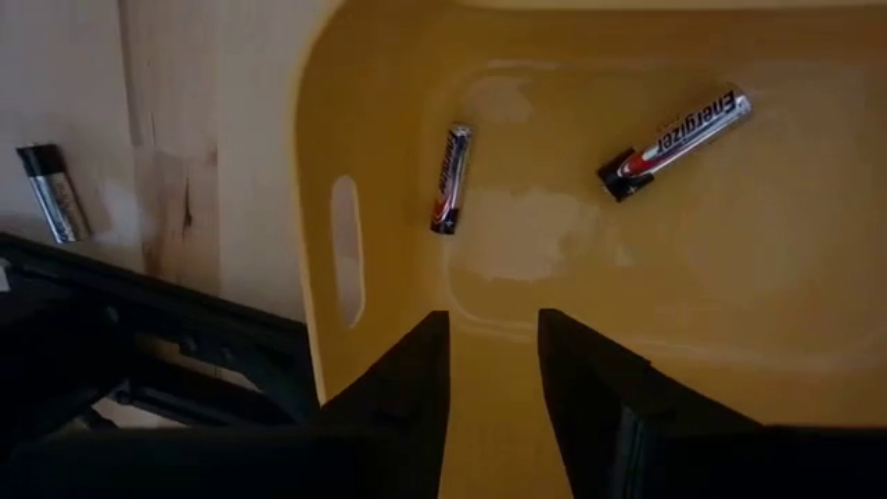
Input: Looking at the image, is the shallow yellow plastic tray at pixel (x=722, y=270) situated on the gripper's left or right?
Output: right
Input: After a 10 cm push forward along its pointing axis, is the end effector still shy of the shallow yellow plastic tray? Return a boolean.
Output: false
